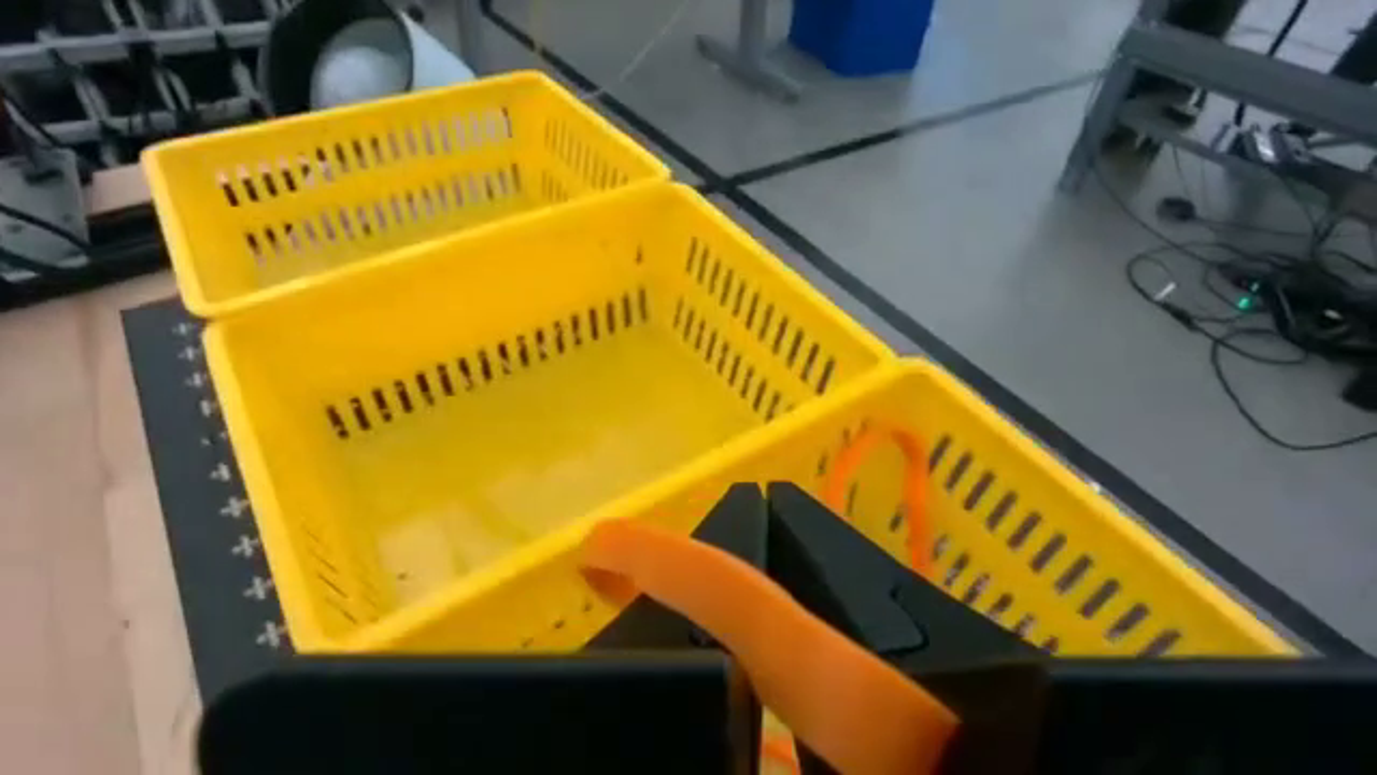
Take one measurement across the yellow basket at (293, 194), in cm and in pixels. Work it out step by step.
Physical size ≈ 15.3 cm
Edges: (166, 237), (587, 108)
Apparent size = √((587 - 166)² + (237 - 108)²) = 440 px
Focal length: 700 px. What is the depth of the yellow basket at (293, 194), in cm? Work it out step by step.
Distance from the camera = focal length · physical size / apparent size = 700 · 15.3 / 440 = 24.3 cm
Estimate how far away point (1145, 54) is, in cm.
214.9
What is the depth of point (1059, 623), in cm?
16.8
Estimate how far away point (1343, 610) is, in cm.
132.0
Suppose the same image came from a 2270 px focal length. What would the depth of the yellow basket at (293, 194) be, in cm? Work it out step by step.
Distance from the camera = focal length · physical size / apparent size = 2270 · 15.3 / 440 = 78.9 cm
